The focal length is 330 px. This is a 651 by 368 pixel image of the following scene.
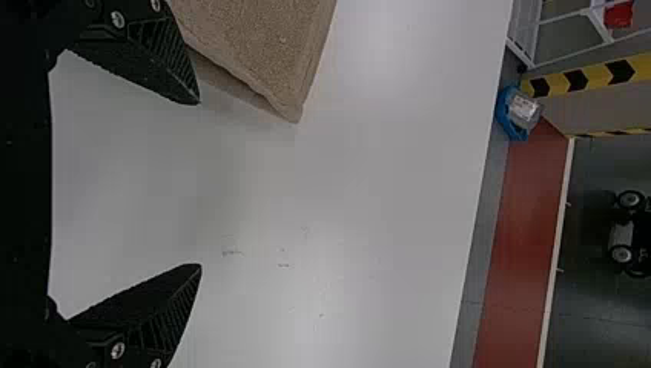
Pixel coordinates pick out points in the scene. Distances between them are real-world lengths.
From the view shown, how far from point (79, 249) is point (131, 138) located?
7.7 cm

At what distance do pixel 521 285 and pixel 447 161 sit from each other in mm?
2220

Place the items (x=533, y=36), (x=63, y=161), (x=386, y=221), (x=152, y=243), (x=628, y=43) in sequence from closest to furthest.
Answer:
(x=63, y=161)
(x=152, y=243)
(x=386, y=221)
(x=628, y=43)
(x=533, y=36)

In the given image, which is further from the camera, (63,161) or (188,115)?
(188,115)

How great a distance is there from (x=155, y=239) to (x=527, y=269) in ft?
8.331

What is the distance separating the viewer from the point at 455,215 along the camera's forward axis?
0.428 meters

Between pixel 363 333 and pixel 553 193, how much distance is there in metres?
2.663

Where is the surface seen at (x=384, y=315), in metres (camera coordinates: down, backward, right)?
(0.144, -0.360, 0.059)

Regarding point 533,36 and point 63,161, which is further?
point 533,36

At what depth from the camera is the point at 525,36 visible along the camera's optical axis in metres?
1.992

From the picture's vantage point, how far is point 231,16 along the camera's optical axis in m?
0.252

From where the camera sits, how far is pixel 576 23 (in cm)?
190.4

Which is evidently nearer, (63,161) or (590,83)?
(63,161)

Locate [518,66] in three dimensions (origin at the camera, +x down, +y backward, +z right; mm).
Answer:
(-729, -2077, 1179)

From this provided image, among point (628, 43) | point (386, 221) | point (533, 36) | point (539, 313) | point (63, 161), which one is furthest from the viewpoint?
point (539, 313)

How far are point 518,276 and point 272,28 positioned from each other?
2.403 m

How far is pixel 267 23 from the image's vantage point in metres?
0.271

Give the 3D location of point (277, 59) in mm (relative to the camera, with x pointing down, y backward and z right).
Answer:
(-102, -275, -44)

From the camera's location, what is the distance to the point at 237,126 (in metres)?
0.263

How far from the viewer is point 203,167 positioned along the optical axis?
0.817 feet

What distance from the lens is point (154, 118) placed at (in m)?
0.229

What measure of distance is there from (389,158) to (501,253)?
78.70 inches

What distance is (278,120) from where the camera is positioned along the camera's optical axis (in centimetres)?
28.3
